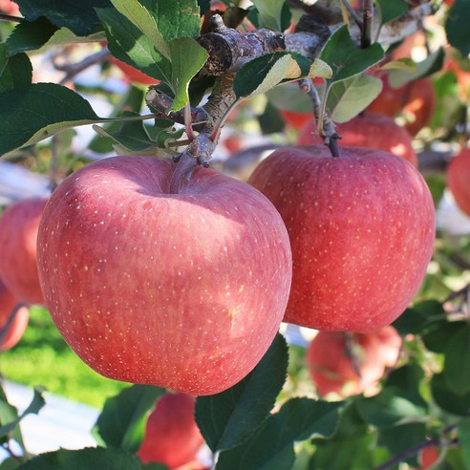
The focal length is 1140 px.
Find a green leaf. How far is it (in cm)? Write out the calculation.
Location: (244, 401)
Edge pixels: (206, 441), (287, 346)
Size in the image = √((287 - 206)² + (441 - 346)²) = 125 px
Actual size ≈ 5.1 cm
Depth = focal length · actual size / size in the image = 1140 · 5.1 / 125 = 46.5 cm
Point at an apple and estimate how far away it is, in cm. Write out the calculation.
Location: (164, 272)
Edge pixels: (42, 219), (279, 324)
Size in the image = √((279 - 42)² + (324 - 219)²) = 259 px
Actual size ≈ 8.6 cm
Depth = focal length · actual size / size in the image = 1140 · 8.6 / 259 = 37.9 cm
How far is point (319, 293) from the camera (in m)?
0.427
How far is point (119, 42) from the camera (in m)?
0.393
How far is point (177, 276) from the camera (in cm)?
37.1
